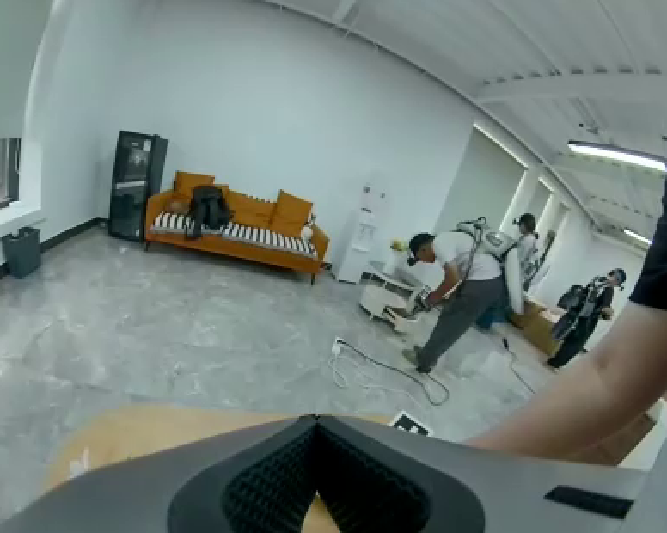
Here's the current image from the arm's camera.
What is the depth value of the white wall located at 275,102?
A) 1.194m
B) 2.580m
B
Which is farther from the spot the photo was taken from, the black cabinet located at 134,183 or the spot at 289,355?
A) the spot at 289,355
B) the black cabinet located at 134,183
B
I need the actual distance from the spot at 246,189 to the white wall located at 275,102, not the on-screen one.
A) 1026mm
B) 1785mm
A
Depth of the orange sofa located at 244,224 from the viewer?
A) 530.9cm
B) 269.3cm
B
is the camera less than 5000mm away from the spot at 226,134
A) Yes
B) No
A
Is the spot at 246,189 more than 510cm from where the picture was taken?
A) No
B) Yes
A
